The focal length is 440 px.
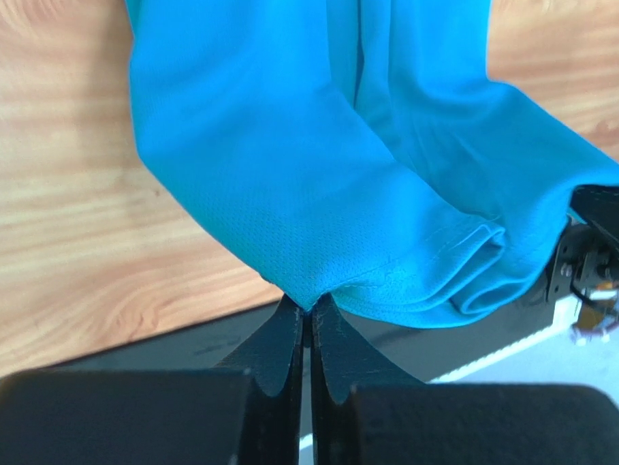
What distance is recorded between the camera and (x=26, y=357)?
0.219 m

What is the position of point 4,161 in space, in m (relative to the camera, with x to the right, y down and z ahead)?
(-0.130, -0.030, 0.187)

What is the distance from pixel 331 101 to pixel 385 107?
3.8 centimetres

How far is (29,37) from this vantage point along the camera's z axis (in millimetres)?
177

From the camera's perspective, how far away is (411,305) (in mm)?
156

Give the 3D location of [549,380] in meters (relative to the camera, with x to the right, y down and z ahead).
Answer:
(0.258, 0.159, 0.471)

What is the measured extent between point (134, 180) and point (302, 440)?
182 mm

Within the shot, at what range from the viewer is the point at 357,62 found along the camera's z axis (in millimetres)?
237

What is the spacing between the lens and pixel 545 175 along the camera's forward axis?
0.193m

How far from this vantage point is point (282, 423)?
0.150 ft

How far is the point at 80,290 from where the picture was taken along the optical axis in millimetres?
220

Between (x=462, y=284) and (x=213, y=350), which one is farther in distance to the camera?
(x=213, y=350)

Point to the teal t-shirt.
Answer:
(298, 158)

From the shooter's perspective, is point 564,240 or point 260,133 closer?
point 260,133

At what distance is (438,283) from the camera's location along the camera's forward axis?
0.155m

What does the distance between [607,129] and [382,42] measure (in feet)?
0.847

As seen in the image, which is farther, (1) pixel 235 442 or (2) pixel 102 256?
(2) pixel 102 256

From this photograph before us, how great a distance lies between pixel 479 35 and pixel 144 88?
197 millimetres
